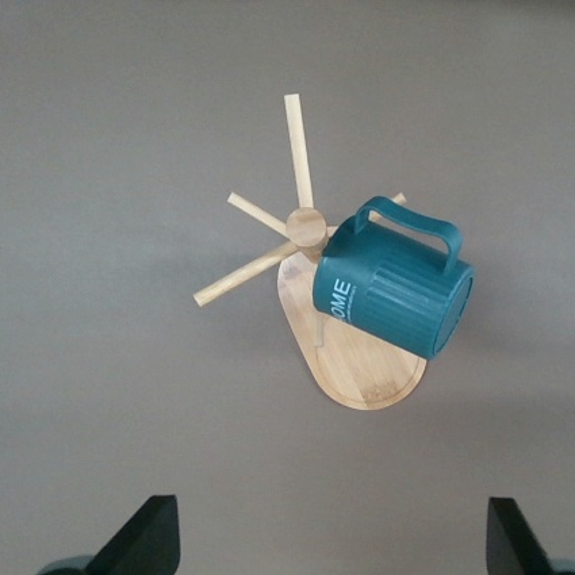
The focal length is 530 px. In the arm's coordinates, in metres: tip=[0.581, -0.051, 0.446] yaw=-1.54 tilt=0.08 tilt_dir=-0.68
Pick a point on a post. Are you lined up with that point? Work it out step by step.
Post: pixel (306, 226)
Spot straight below the gripper: (337, 374)
Error right in the image ≈ -0.015 m
Error up in the image ≈ 0.123 m
Image right, in the arm's axes = (cos(yaw), sin(yaw)) = (cos(-1.54), sin(-1.54)) = (0.031, -1.000)
Image up, in the arm's axes = (-sin(yaw), cos(yaw)) = (1.000, 0.031)
Move = error right × image right + error up × image up = -0.015 × (0.031, -1.000) + 0.123 × (1.000, 0.031) = (0.123, 0.019) m
New position = tip + move = (0.581, -0.051) + (0.123, 0.019) = (0.704, -0.032) m
Distance to move = √(0.123² + 0.019²) = 0.124 m
Lined up (within 0.02 m)? 0.124 ≥ 0.02, so no
